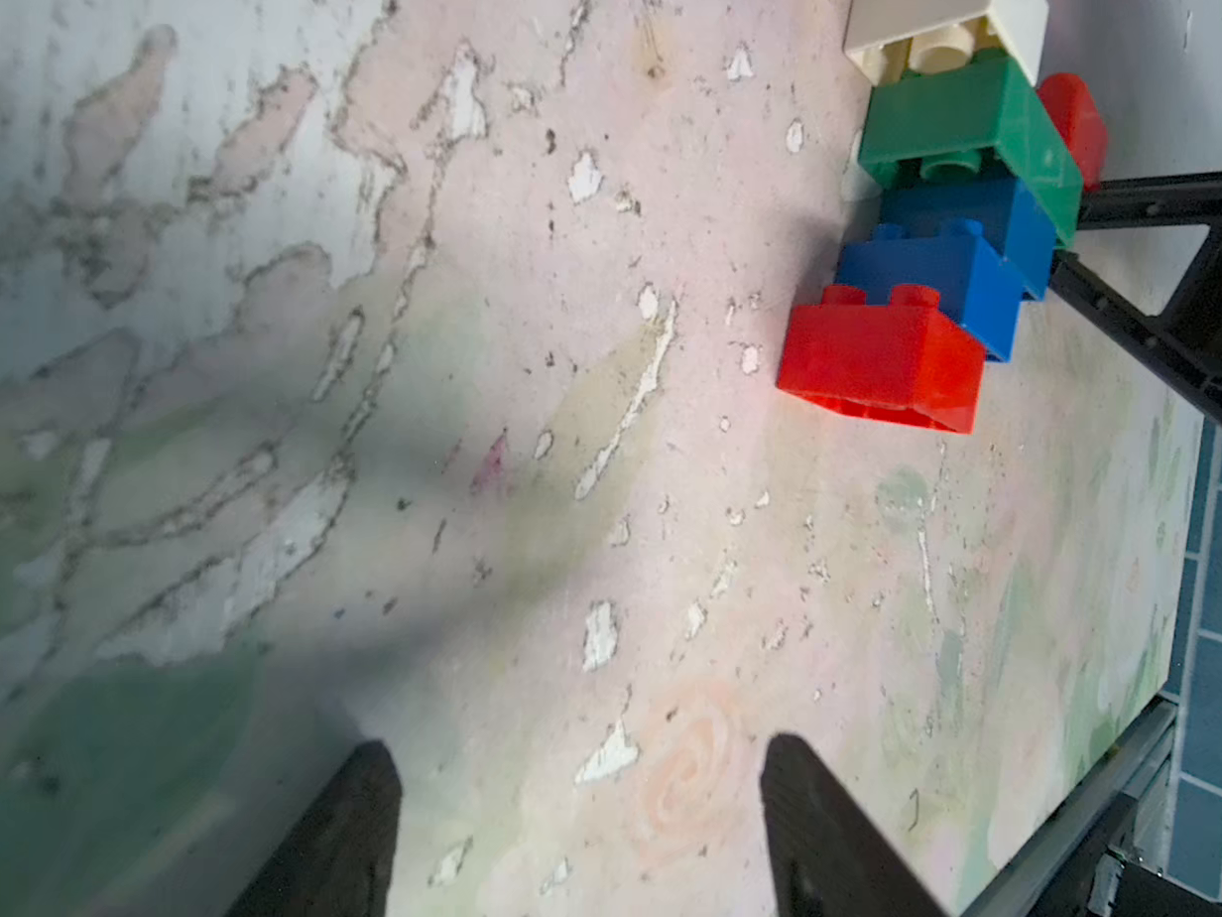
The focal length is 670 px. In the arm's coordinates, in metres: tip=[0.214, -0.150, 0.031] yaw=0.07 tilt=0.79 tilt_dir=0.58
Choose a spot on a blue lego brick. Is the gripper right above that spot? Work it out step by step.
Blue lego brick: at (947, 261)
Going straight down, the gripper lands at: (502, 686)
Offset right in the picture: about 0.098 m
Offset up in the picture: about 0.065 m
Picture right, in the arm's axes = (cos(yaw), sin(yaw)) = (cos(0.07), sin(0.07)) = (0.998, 0.070)
Picture up, in the arm's axes = (-sin(yaw), cos(yaw)) = (-0.070, 0.998)
Move = offset right * picture right + offset up * picture up = 0.098 * (0.998, 0.070) + 0.065 * (-0.070, 0.998) = (0.093, 0.072) m
New position = tip + move = (0.214, -0.150) + (0.093, 0.072) = (0.307, -0.078) m
Length of the move = sqrt(0.093^2 + 0.072^2) = 0.118 m
Lined up (within 0.02 m)? 0.118 >= 0.02, so no
